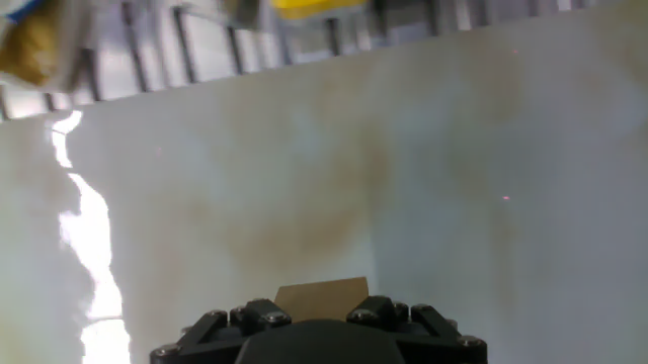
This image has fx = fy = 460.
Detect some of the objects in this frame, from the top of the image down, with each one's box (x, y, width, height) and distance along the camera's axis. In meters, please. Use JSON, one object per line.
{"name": "metal rack", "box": [0, 0, 586, 120], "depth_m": 0.369}
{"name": "clear plastic bag", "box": [0, 0, 92, 92], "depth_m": 0.344}

